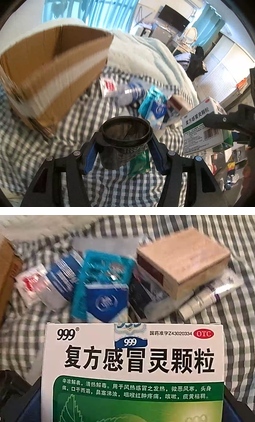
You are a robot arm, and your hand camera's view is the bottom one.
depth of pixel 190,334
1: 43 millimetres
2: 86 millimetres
2
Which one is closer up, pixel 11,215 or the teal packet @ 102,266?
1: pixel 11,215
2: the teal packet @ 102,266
2
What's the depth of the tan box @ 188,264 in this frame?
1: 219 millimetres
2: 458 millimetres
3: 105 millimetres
1
